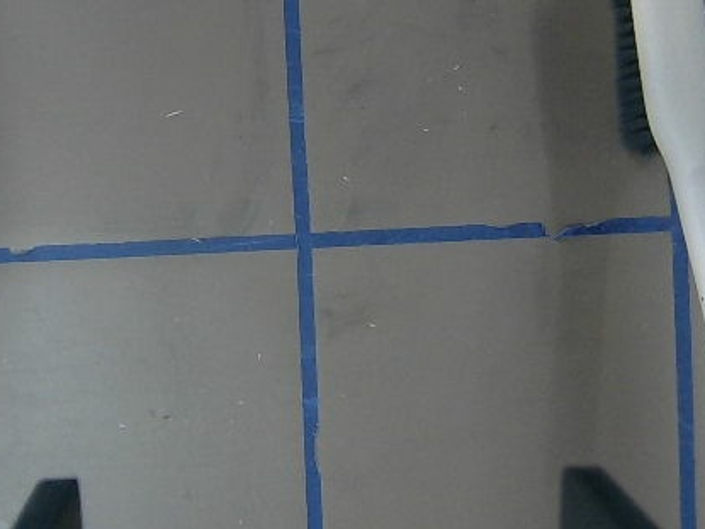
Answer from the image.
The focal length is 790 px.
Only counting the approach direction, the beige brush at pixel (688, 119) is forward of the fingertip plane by 30cm.
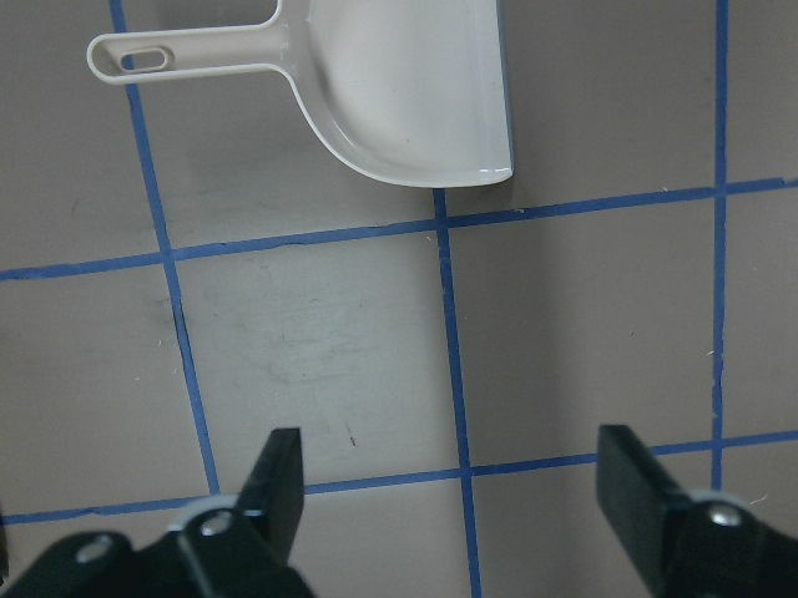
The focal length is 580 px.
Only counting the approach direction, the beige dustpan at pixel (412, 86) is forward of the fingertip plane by 35cm.
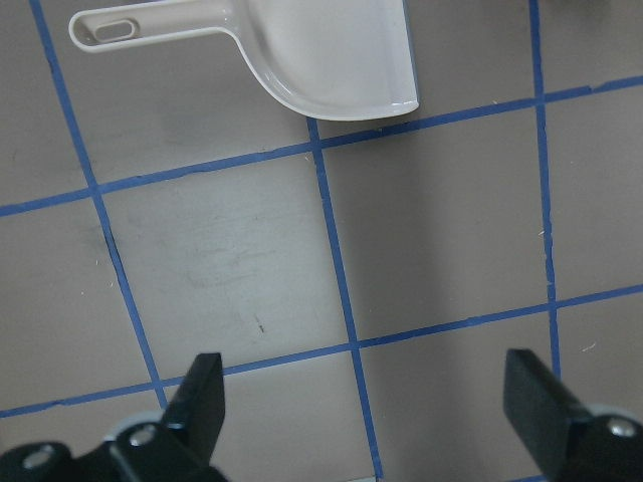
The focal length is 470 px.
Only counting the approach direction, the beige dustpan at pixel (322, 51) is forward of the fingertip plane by 34cm.
